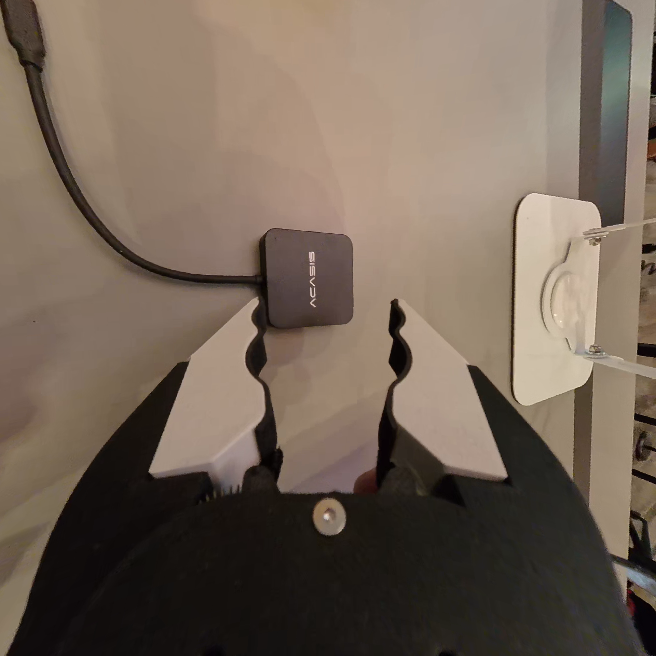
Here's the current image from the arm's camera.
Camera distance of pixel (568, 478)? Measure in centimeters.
~6.0 cm
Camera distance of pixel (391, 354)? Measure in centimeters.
~11.0 cm
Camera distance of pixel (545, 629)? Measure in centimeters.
~3.8 cm
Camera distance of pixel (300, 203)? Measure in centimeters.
~18.2 cm
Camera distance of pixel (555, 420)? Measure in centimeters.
~34.4 cm
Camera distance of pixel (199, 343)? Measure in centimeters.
~16.3 cm
